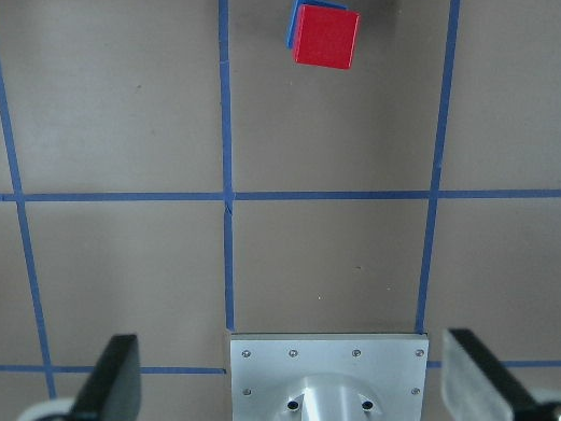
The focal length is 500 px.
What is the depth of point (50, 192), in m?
0.585
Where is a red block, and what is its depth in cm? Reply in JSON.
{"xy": [326, 30], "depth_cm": 42.8}
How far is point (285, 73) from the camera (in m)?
0.537
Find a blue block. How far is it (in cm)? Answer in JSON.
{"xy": [303, 0], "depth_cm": 47.0}
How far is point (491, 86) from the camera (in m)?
0.537
